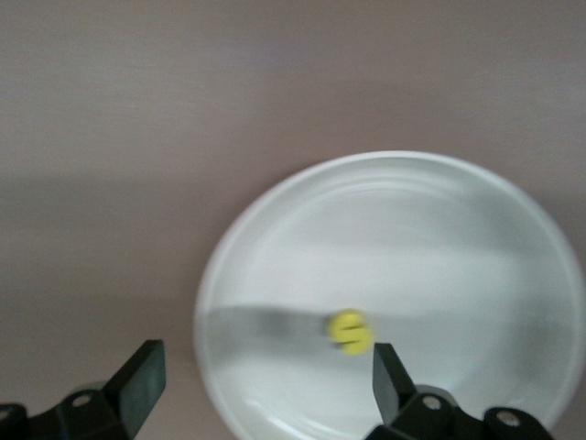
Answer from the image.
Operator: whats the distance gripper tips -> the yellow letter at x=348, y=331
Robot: Looks like 0.054 metres.
